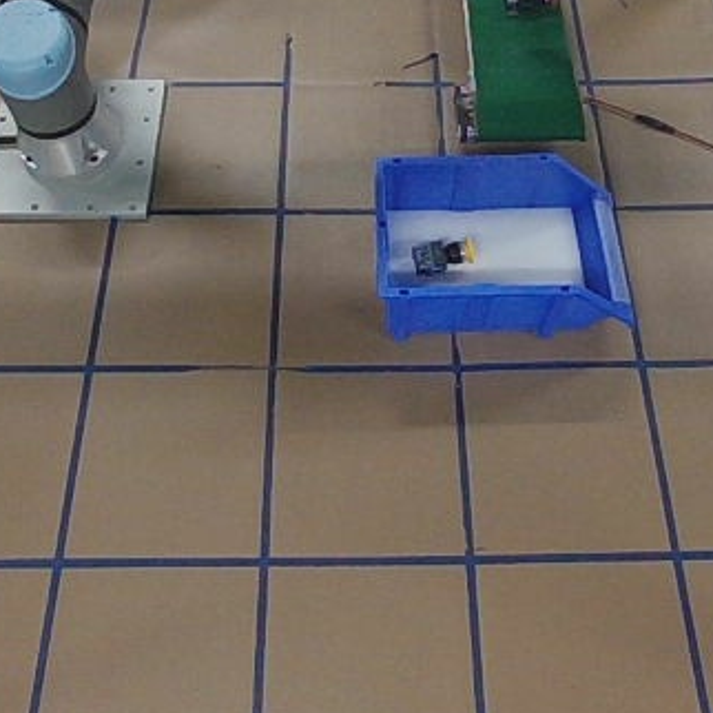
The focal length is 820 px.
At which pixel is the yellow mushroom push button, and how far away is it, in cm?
(430, 257), 108.1 cm
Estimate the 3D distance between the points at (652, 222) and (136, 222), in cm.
73.8
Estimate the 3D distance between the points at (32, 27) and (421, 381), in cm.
66.9
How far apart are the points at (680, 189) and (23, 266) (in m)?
0.944
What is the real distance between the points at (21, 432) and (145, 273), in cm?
25.9
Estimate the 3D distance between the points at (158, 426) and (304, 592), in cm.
27.2
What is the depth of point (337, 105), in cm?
127.4
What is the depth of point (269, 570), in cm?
94.0
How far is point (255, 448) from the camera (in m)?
1.009
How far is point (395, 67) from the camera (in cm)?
131.0
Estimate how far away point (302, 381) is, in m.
1.054
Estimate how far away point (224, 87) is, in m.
1.294
